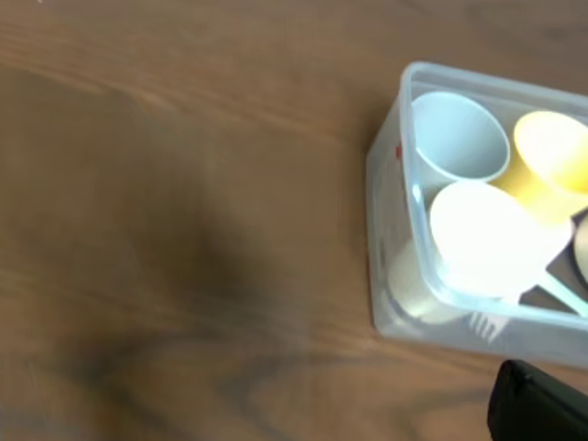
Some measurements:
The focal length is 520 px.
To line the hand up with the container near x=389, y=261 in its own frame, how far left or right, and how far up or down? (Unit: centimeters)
9.8 cm right, 11.1 cm down
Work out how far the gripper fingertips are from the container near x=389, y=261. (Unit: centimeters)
26.7 cm
